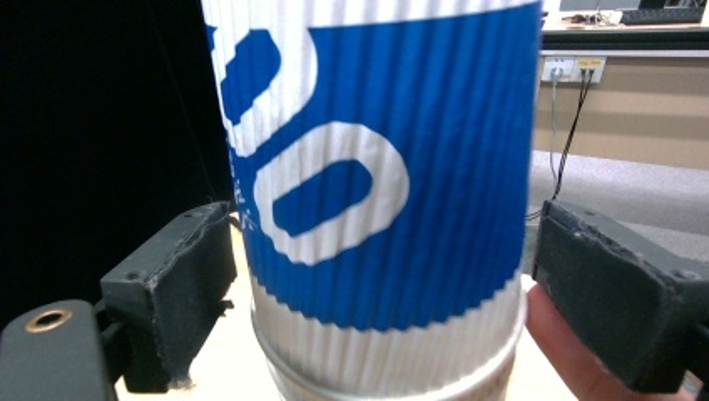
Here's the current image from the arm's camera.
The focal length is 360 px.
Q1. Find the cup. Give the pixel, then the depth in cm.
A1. (377, 167), 4.7 centimeters

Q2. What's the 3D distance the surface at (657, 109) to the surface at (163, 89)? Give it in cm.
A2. Roughly 153.4 centimeters.

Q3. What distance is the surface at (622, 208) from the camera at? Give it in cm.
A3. Roughly 151.8 centimeters.

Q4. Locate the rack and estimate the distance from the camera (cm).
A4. Not in the image.

